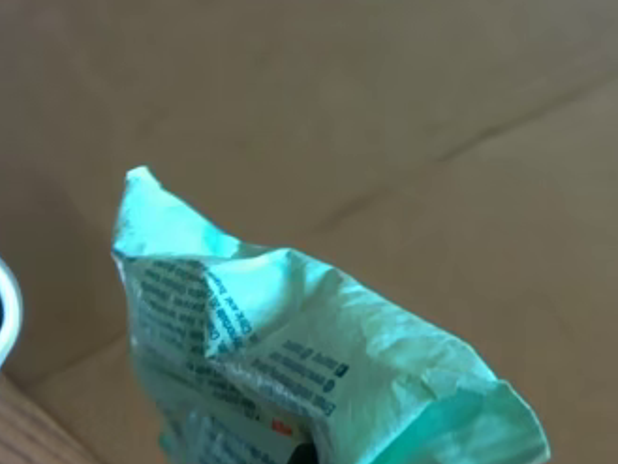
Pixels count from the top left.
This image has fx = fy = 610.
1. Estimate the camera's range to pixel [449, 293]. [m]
I'd say 0.273 meters.
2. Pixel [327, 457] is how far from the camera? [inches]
The depth is 3.1 inches.
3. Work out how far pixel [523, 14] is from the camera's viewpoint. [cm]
21.7 centimeters or so.
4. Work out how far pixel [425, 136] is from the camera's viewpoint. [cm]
It's about 24.3 centimeters away.
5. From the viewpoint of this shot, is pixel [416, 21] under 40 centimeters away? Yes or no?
Yes
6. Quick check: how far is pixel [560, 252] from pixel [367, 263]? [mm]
The distance is about 85 millimeters.
